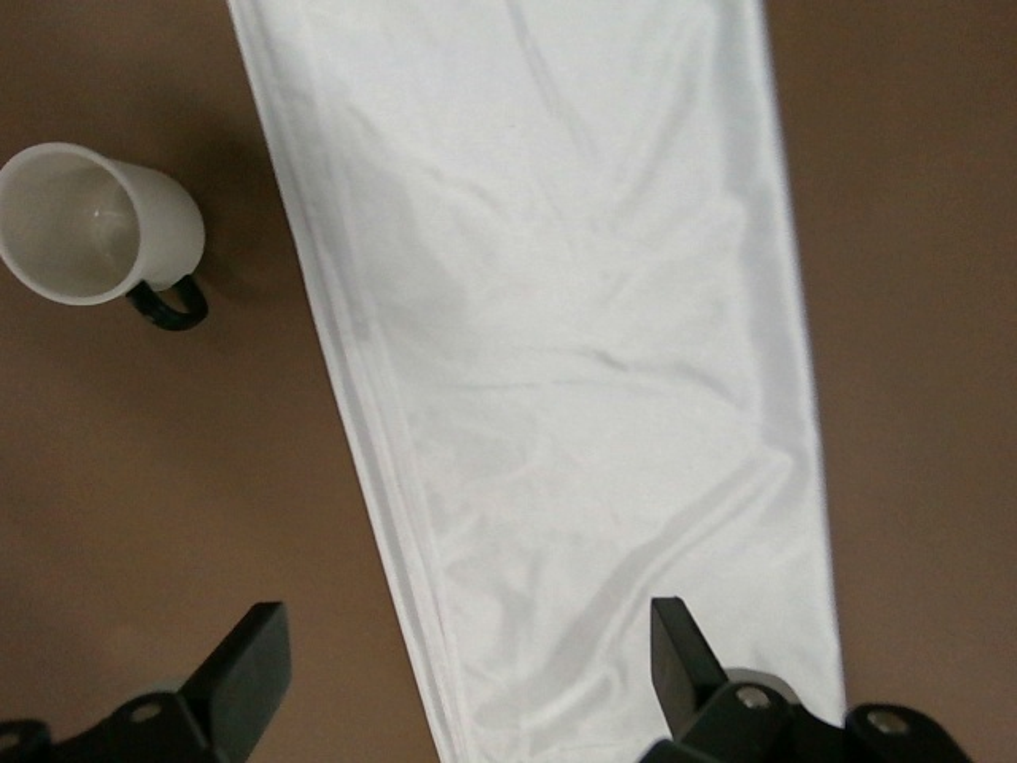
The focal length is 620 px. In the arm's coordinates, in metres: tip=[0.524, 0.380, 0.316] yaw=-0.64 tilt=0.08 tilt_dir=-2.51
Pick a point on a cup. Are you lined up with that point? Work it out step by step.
Cup: at (97, 229)
Where the gripper would land: (503, 384)
Error right in the image ~ -0.289 m
Error up in the image ~ 0.117 m
Image right, in the arm's axes = (cos(yaw), sin(yaw)) = (cos(-0.64), sin(-0.64)) = (0.802, -0.597)
Image up, in the arm's axes = (-sin(yaw), cos(yaw)) = (0.597, 0.802)
Move = error right * image right + error up * image up = -0.289 * (0.802, -0.597) + 0.117 * (0.597, 0.802) = (-0.162, 0.266) m
Goal = tip + move = (0.524, 0.380) + (-0.162, 0.266) = (0.362, 0.646) m
Distance to move = sqrt((-0.162)**2 + 0.266**2) = 0.311 m
Lined up (within 0.02 m)? 0.311 >= 0.02, so no
